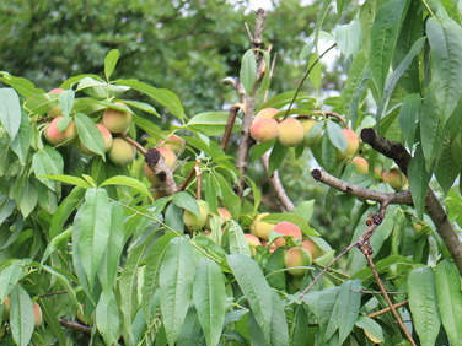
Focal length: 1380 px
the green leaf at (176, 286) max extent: 0.4 ft
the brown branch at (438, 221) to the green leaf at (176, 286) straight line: 1.3 ft
